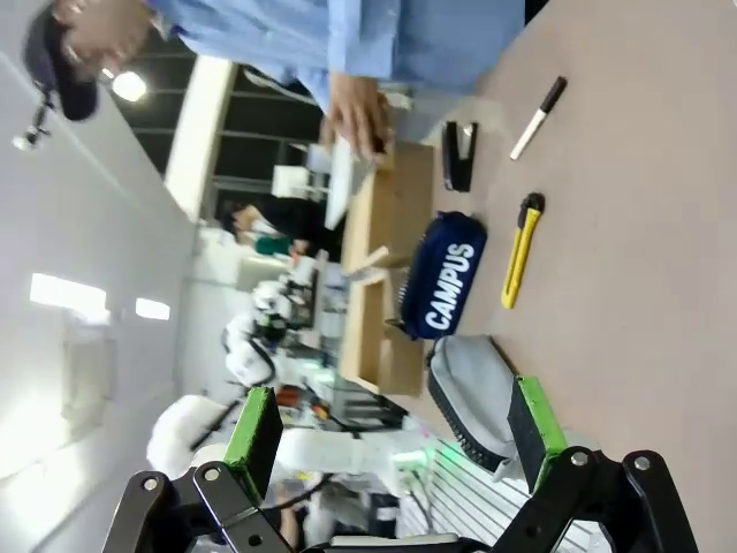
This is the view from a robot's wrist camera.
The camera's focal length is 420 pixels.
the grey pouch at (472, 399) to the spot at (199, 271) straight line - 6.2 meters
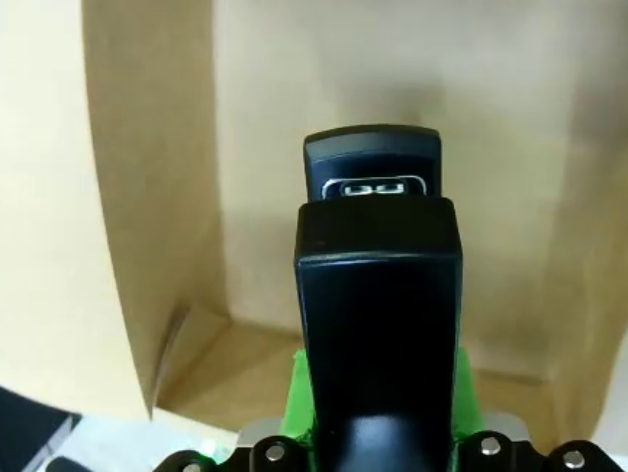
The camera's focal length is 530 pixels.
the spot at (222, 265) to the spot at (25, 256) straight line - 0.1 meters
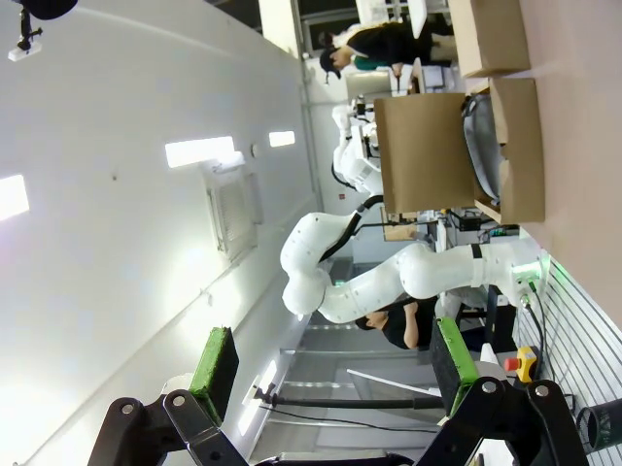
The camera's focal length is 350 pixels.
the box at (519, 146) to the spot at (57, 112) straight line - 1.9 meters
